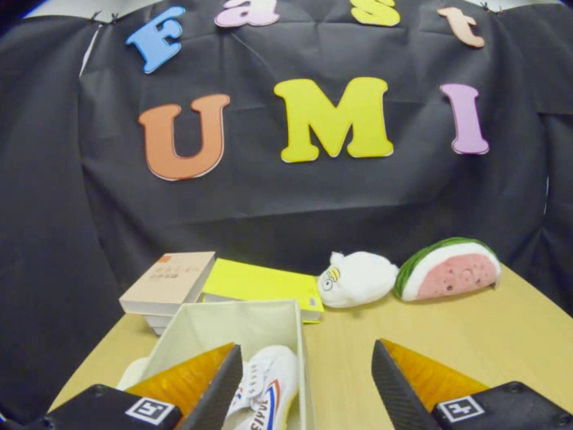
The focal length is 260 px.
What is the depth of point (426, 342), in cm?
43.7
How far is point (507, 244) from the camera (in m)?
0.86
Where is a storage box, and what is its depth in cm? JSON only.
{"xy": [254, 324], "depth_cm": 39.3}
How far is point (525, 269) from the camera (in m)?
0.90
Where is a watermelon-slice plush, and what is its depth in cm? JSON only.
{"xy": [454, 267], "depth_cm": 54.9}
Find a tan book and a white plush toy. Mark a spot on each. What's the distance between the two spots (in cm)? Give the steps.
Tan book: at (167, 287), depth ≈ 47.5 cm
White plush toy: at (356, 282), depth ≈ 56.2 cm
Gap across the image ≈ 39.2 cm
Depth gap = 56.2 − 47.5 = 8.7 cm
Distance = √(gap across the image² + depth gap²) = √(39.2² + 8.7²) = 40.2 cm
